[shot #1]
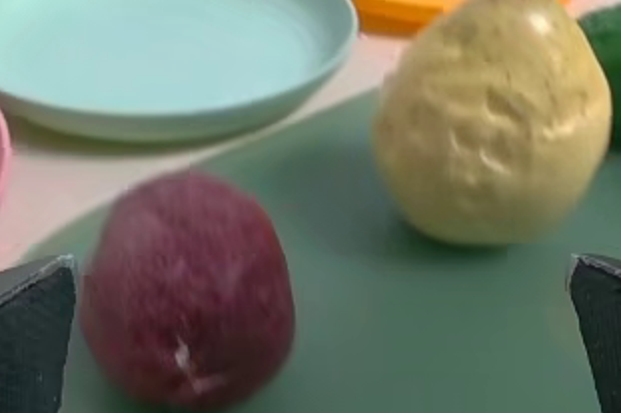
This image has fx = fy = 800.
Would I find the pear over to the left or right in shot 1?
right
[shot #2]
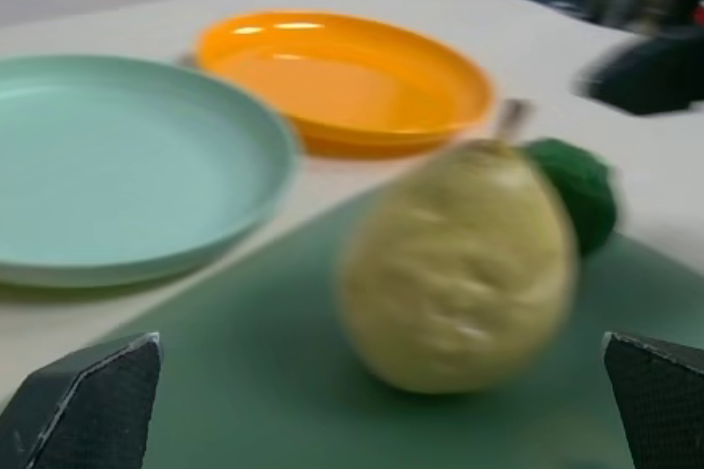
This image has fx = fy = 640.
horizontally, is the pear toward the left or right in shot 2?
right
